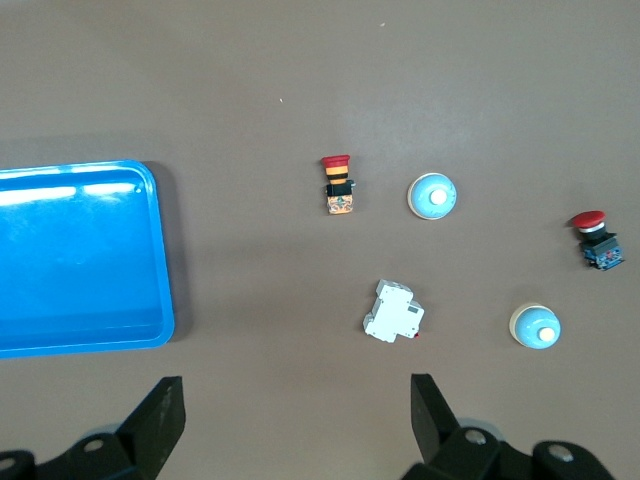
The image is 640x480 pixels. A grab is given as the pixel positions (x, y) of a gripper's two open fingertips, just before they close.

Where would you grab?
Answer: [[515, 347], [550, 302]]

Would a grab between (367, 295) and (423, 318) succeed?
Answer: Yes

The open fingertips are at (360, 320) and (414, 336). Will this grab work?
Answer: Yes

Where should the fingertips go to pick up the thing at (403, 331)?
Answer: [[369, 292], [420, 325]]

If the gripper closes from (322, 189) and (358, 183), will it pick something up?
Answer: Yes

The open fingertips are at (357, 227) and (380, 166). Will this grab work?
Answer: No

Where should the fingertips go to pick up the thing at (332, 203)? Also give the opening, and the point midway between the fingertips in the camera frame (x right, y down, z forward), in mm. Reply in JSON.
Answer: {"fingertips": [[319, 187], [361, 181]], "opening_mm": 58, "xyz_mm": [25, -79, 535]}

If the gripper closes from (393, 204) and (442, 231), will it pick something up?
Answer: No

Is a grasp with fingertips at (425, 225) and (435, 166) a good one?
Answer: Yes

